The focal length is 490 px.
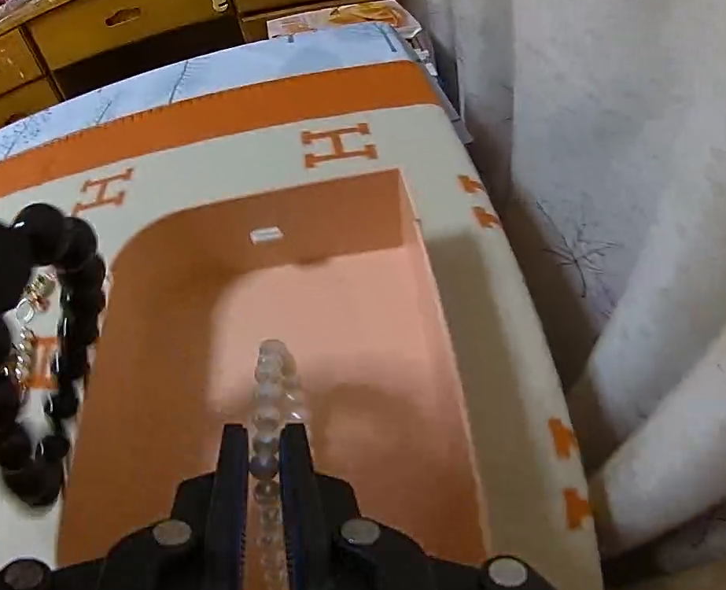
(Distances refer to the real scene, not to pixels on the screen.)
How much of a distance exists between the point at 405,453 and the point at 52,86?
1.23 meters

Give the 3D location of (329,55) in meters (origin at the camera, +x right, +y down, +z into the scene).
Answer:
(-0.022, -0.220, 0.404)

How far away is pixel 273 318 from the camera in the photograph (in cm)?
21.7

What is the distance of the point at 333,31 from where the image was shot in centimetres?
44.9

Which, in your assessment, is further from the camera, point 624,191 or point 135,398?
point 624,191

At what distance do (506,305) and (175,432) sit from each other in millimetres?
154

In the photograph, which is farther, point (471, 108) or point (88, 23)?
point (88, 23)

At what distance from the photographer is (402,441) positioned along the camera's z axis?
176 millimetres

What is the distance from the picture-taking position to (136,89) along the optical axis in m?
0.43

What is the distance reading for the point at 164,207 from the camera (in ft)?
0.94

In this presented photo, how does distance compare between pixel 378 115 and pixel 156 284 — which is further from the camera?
pixel 378 115

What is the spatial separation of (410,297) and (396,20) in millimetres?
665

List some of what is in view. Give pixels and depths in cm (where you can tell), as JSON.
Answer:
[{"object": "box", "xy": [323, 227], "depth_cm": 22.2}, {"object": "clear bracelet", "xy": [274, 385]}, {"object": "black bracelet", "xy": [24, 400]}]

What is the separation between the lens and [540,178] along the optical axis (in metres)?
0.37

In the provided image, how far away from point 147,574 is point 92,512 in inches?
3.80

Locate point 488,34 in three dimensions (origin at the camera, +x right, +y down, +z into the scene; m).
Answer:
(0.155, -0.291, 0.477)

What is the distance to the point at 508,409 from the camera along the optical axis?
181 mm

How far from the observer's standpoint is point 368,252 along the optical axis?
0.24 meters
